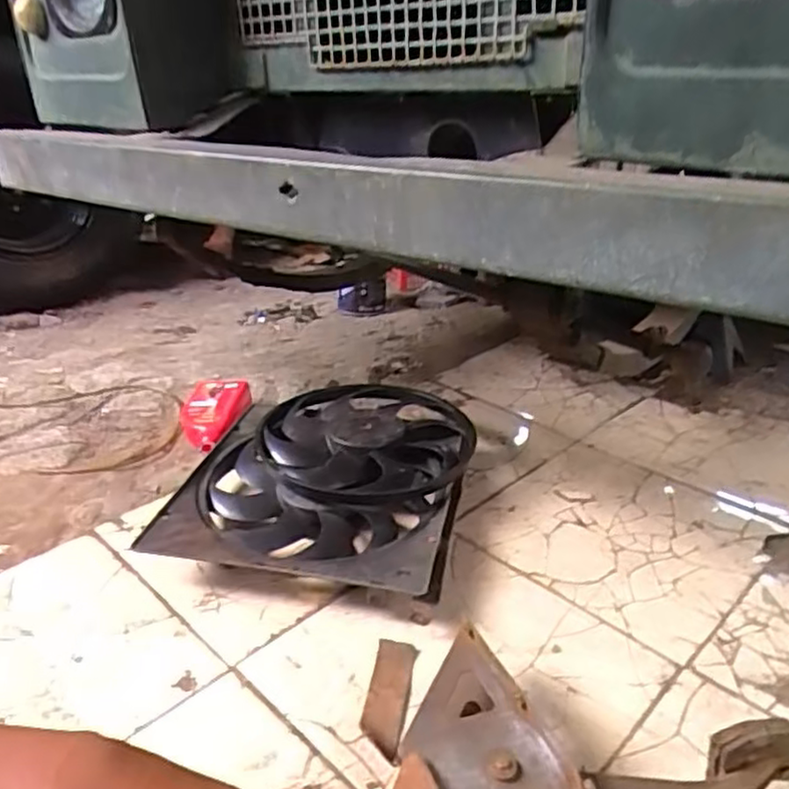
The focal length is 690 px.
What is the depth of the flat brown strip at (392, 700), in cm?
84.4
